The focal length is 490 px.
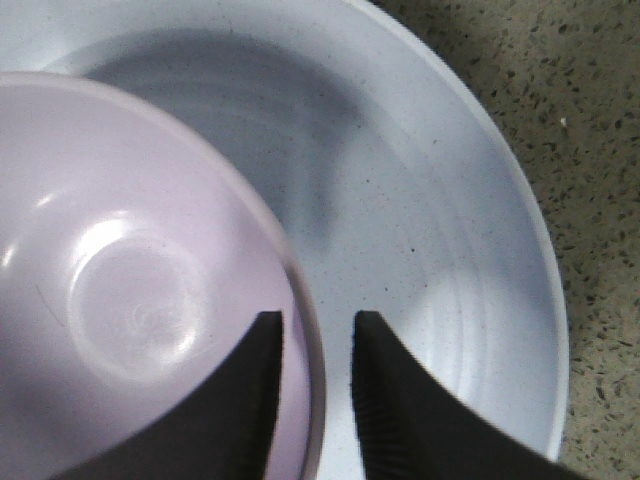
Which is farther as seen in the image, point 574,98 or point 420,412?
point 574,98

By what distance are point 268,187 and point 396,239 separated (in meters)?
0.04

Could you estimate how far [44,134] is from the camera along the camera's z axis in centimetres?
12.5

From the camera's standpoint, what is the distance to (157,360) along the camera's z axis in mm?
163

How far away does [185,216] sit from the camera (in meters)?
0.15

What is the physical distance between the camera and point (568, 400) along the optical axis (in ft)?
0.52

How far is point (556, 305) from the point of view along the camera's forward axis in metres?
0.13

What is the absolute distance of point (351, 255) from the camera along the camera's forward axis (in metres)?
0.15

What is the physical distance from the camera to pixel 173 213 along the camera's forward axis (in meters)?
0.15

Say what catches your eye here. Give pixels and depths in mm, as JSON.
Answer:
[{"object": "bowl", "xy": [131, 281], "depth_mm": 163}, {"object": "plate", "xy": [430, 221], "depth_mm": 147}]

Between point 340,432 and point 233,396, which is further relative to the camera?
point 340,432

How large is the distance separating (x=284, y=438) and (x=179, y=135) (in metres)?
0.08

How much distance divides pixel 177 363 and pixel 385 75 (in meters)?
0.10

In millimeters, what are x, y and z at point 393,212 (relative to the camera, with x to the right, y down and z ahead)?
(22, -3, 149)

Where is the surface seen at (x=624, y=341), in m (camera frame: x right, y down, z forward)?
(0.095, 0.037, 0.155)

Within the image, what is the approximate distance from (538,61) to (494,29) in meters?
0.02

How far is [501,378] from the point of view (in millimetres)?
142

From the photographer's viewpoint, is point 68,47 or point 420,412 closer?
point 420,412
